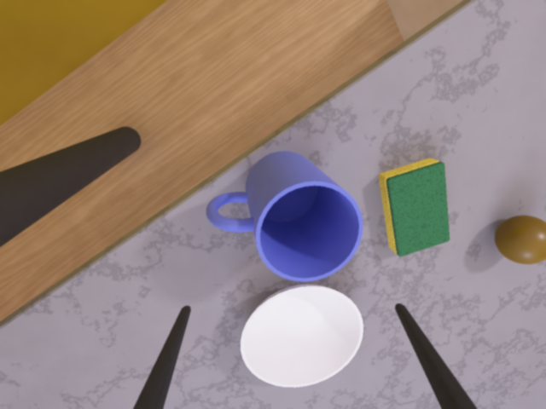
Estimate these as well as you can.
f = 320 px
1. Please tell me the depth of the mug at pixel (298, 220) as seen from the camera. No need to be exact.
34 cm.
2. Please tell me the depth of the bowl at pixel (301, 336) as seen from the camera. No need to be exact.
40 cm.
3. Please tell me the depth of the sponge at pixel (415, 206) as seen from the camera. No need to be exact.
34 cm.
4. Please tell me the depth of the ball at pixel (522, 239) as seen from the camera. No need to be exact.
35 cm.
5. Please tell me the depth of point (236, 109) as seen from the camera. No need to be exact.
110 cm.
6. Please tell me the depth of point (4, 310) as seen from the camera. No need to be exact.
122 cm.
